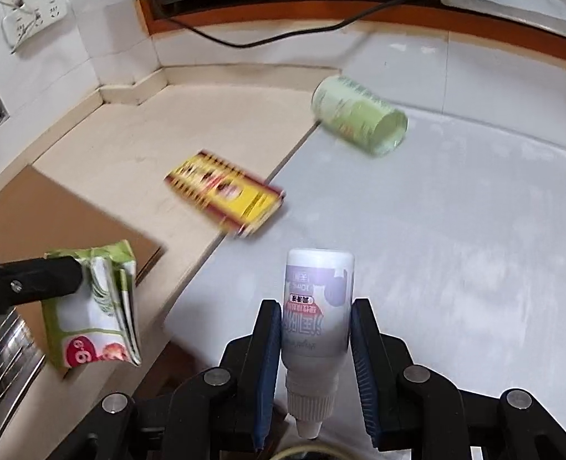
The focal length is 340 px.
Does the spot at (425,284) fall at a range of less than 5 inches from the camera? No
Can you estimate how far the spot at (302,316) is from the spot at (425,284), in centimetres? ~20.9 centimetres
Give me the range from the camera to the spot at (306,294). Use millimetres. ~112 millimetres
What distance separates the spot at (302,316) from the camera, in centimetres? ~11.2 centimetres
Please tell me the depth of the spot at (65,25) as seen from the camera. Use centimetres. ~61.4 centimetres
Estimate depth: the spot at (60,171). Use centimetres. ~55.2 centimetres
